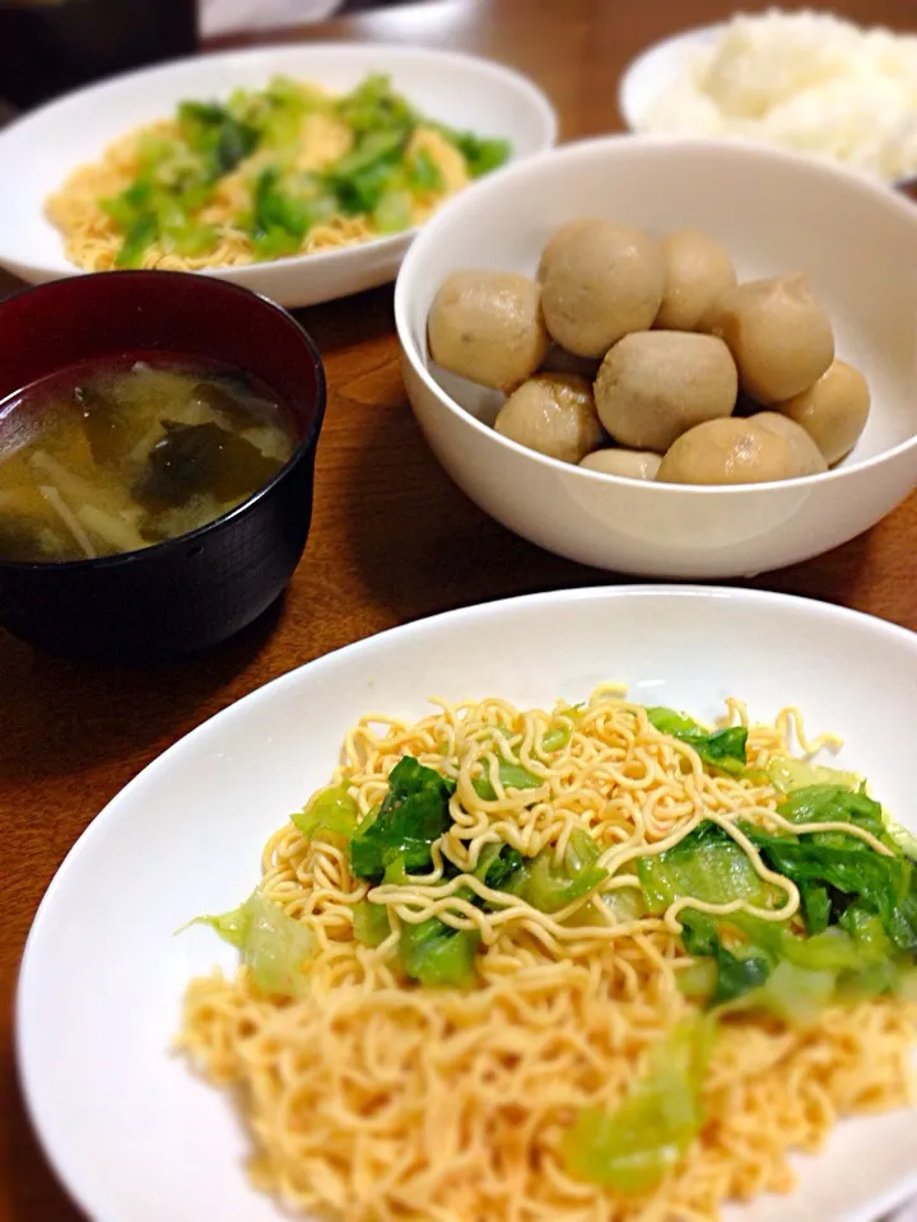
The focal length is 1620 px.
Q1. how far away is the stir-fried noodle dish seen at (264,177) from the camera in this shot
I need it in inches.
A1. 24.9in

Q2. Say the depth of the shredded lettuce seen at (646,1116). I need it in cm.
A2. 39.6cm

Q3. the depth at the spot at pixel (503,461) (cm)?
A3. 47.9cm

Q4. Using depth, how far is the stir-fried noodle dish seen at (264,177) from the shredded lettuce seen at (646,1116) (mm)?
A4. 398mm

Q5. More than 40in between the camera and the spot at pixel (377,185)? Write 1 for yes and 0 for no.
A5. 0

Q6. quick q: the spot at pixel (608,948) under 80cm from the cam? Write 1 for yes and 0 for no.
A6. 1

